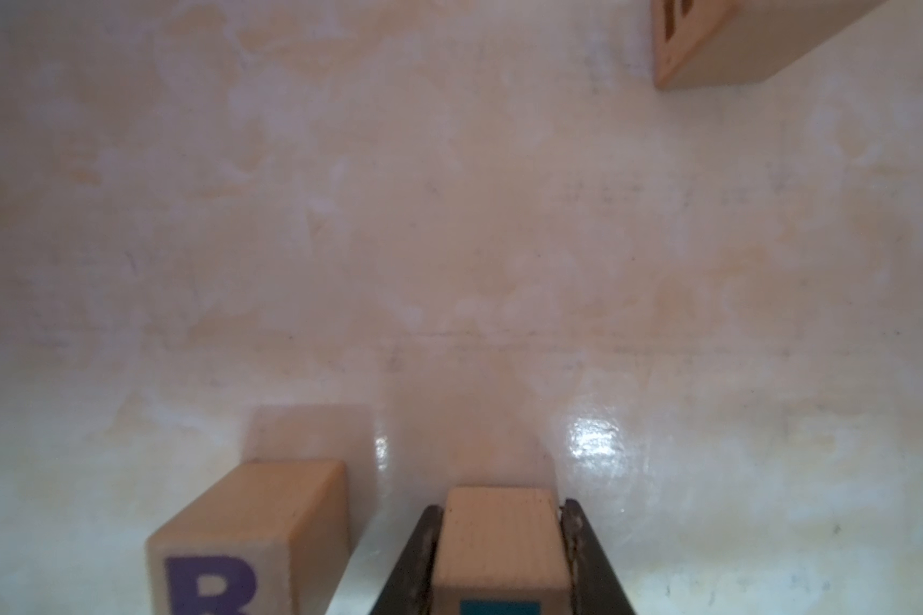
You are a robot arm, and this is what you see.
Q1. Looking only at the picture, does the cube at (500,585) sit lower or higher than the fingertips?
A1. lower

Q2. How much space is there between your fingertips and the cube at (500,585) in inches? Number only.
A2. 1.0

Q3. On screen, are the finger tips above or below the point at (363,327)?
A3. below

